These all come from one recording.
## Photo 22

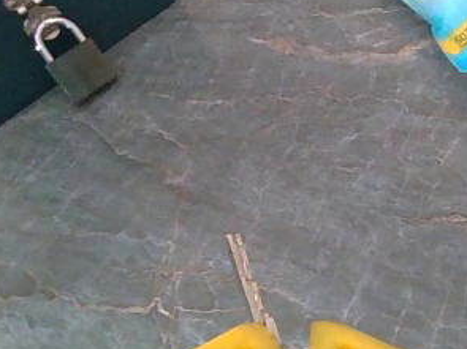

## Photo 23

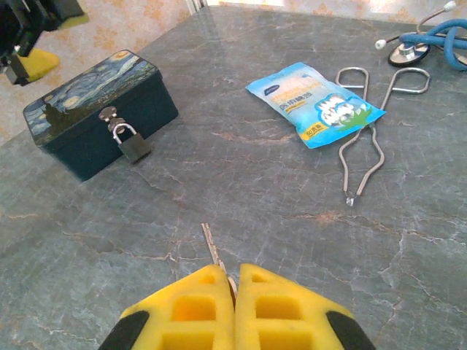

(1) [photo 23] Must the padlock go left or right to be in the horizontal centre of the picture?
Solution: right
